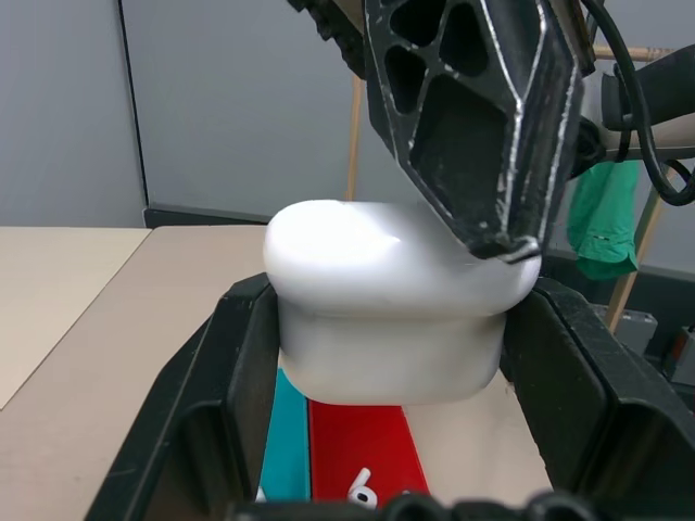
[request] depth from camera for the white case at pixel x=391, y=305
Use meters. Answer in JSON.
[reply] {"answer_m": 0.077}
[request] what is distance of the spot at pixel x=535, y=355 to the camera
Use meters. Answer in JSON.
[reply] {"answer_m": 0.077}
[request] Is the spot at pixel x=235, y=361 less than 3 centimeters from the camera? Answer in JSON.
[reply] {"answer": false}
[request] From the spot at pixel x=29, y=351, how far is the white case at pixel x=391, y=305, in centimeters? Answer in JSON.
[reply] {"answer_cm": 44.6}
